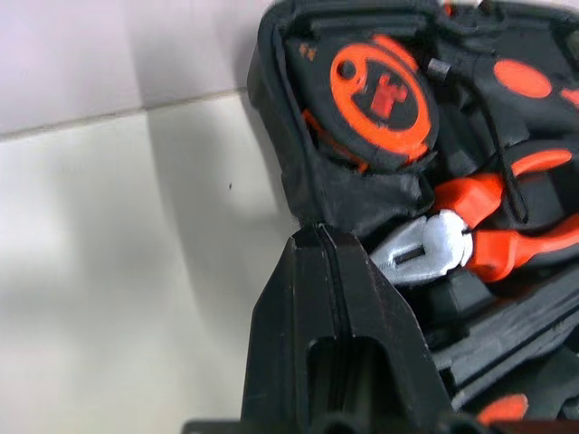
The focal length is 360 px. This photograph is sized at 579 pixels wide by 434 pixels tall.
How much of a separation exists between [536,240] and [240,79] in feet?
0.41

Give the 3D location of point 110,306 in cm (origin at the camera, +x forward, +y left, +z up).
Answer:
(10.3, 5.2, -2.6)

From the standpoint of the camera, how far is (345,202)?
0.362ft

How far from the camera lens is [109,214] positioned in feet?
0.36

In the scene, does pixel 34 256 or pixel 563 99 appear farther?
pixel 563 99

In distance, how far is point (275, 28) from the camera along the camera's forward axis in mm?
112

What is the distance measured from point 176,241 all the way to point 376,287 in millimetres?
71

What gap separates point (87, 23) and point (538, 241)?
176 mm

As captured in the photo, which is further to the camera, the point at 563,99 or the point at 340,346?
the point at 563,99

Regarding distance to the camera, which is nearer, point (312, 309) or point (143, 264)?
point (312, 309)

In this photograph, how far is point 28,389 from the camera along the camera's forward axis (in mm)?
91

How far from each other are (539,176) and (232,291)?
0.12 metres

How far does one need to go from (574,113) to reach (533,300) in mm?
91

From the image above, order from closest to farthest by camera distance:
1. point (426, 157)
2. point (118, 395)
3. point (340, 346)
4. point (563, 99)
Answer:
point (340, 346)
point (118, 395)
point (426, 157)
point (563, 99)

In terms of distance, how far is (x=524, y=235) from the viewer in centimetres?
12.3

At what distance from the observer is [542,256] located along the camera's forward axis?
0.400ft

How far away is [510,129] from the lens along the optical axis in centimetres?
13.1

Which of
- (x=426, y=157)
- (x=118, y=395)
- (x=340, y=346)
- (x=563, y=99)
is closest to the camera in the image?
(x=340, y=346)

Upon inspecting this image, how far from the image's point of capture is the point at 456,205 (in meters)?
0.12

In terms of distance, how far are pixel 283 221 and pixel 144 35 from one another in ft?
0.28

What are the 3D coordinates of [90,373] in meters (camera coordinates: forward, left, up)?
(0.097, 0.054, -0.043)

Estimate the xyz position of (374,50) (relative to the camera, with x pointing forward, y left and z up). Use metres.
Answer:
(0.122, -0.030, 0.058)

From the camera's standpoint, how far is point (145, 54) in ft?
0.42
